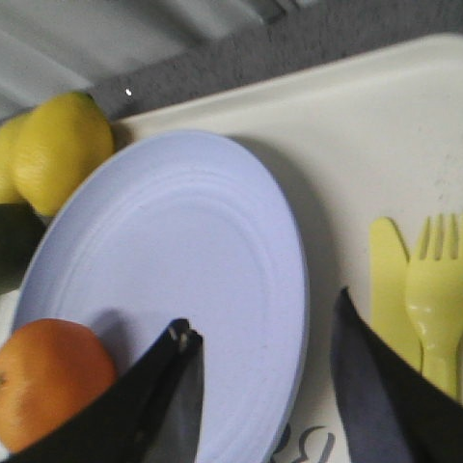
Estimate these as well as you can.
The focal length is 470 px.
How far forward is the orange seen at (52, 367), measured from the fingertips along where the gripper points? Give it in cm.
~9.8 centimetres

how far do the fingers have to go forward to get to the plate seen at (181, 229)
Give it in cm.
~17.6 centimetres

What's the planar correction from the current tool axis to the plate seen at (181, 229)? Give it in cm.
left 4.9 centimetres, down 3.8 centimetres

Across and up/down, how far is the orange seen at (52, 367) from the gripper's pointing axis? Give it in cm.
left 10.4 centimetres, down 8.0 centimetres

